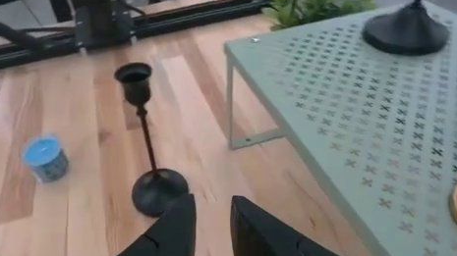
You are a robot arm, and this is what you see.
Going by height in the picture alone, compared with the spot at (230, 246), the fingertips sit higher.
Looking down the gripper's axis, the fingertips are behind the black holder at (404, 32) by 19.5 centimeters.
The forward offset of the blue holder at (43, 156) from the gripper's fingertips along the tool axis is 28.0 centimeters.
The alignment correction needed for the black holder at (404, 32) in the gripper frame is 17.7 centimeters to the right and 5.7 centimeters up.
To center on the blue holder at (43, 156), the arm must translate left.
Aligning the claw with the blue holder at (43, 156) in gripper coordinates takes 18.8 centimeters to the left and 9.0 centimeters down.
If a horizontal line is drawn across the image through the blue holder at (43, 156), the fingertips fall below it.
